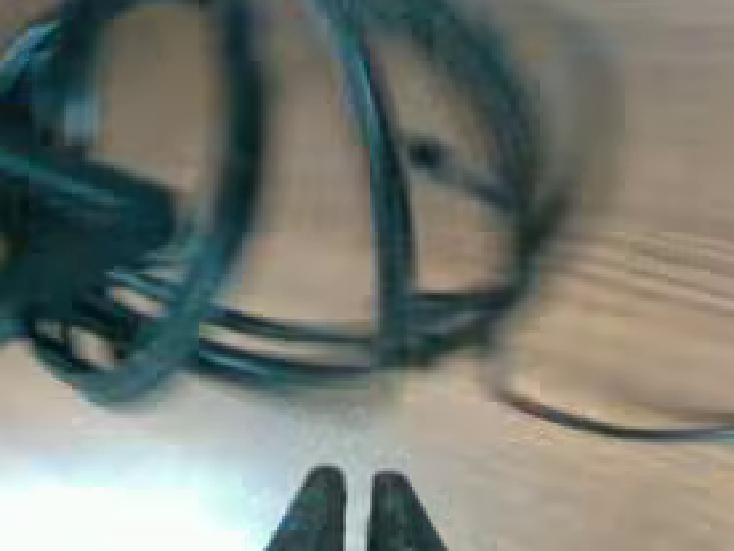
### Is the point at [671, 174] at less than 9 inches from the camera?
no

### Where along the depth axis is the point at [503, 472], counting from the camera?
18 inches

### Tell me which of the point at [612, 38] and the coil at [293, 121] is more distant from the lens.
the coil at [293, 121]

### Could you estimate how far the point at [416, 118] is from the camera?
23 inches

